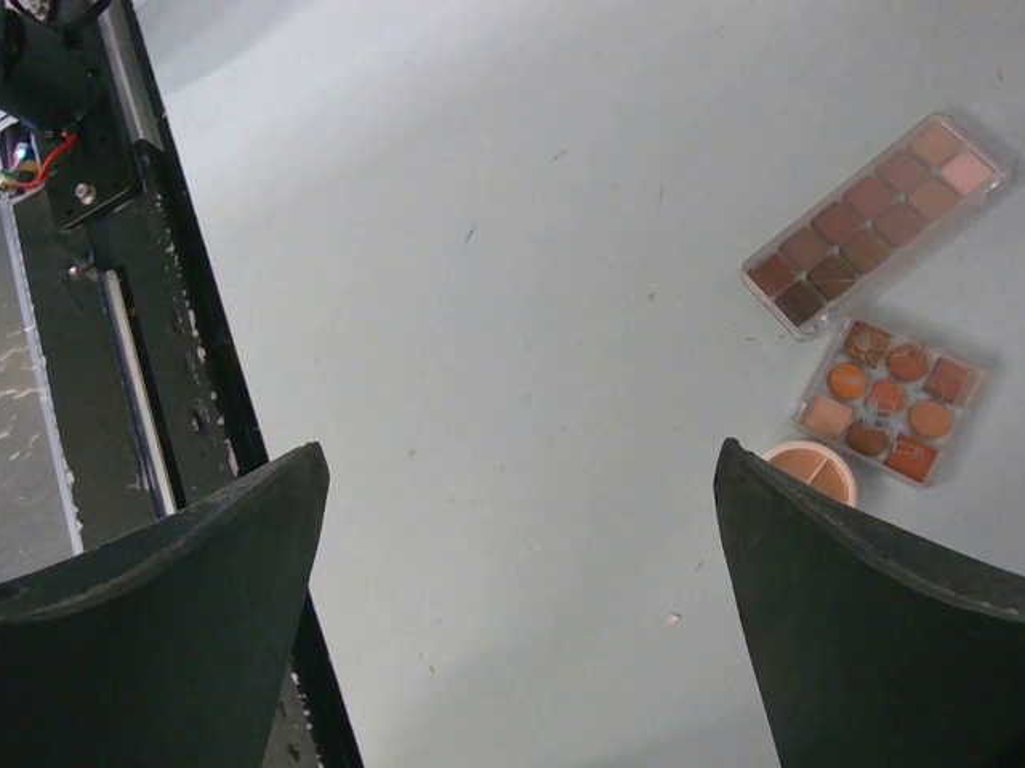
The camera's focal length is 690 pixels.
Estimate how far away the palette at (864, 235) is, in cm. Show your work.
Physical size ≈ 13.4 cm
Endpoints: (772, 309), (978, 144)
Apparent size = √((978 - 772)² + (309 - 144)²) = 264 px
Distance = focal length × physical size / apparent size = 690 × 13.4 / 264 = 35.0 cm
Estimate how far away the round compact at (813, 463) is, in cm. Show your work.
Physical size ≈ 3.9 cm
Endpoints: (779, 445), (856, 487)
Apparent size = √((856 - 779)² + (487 - 445)²) = 88 px
Distance = focal length × physical size / apparent size = 690 × 3.9 / 88 = 30.6 cm
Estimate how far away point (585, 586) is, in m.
0.361
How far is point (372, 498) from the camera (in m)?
0.399
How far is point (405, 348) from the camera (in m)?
0.411
